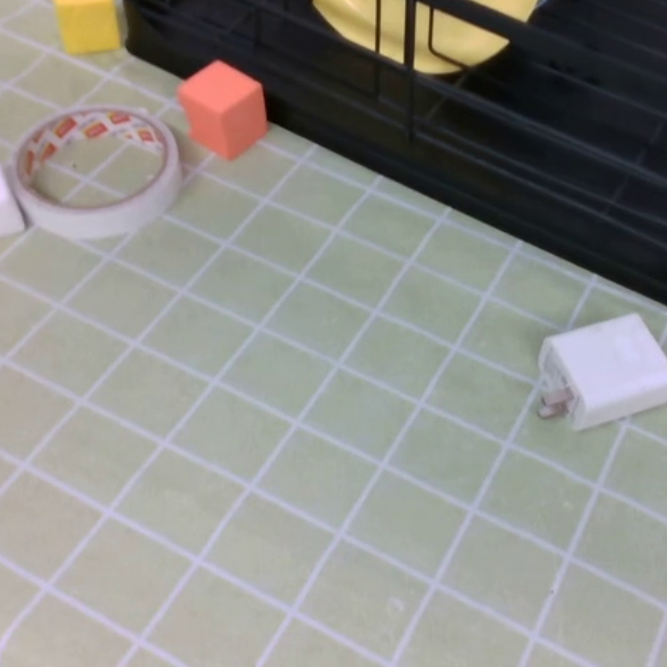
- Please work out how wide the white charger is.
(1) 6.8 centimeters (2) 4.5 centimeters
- (1) 6.8 centimeters
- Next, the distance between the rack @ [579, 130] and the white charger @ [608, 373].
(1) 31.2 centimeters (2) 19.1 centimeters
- (2) 19.1 centimeters
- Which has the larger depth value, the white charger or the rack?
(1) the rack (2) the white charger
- (1) the rack
